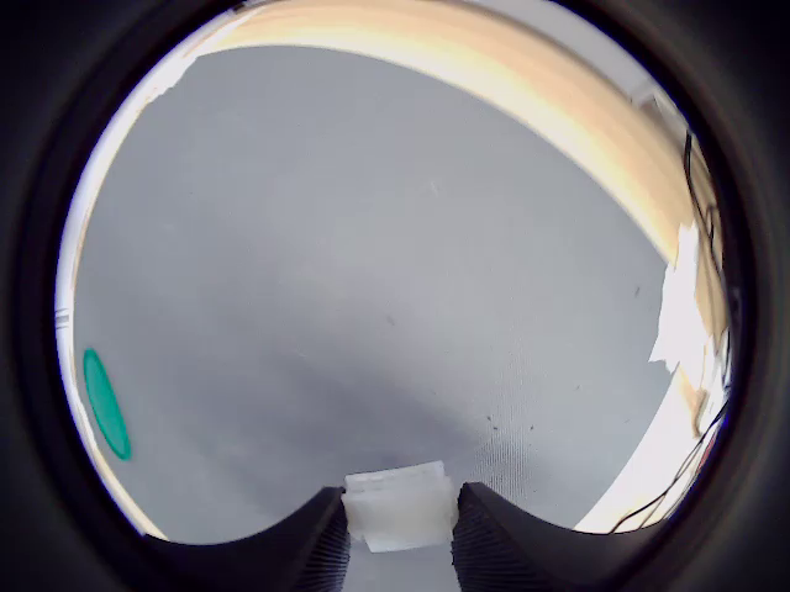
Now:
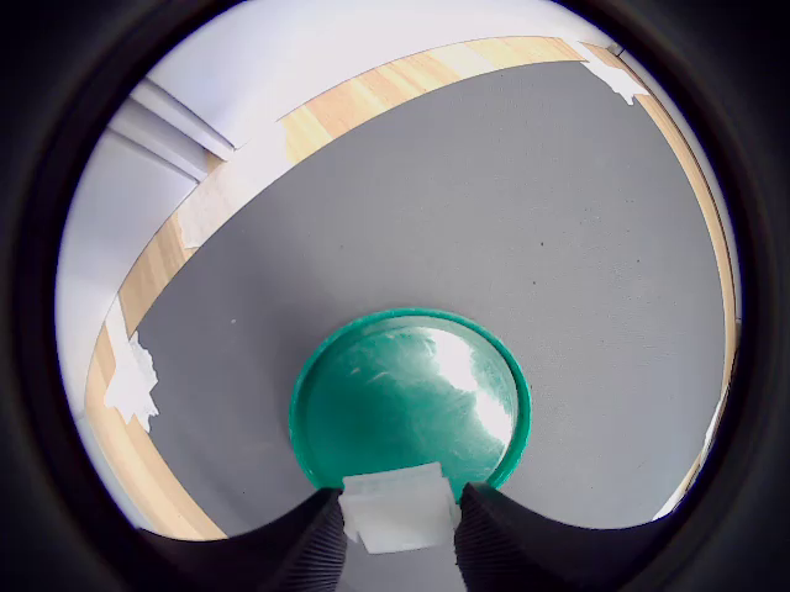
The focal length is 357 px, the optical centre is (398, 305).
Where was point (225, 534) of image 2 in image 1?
[130, 498]
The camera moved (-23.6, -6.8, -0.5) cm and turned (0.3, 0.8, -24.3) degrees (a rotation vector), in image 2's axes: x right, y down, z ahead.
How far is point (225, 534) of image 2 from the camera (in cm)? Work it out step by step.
Match in image 1: (130, 498)
Lens distortion: too large to triangulate
Depth ≈ 12.0 cm
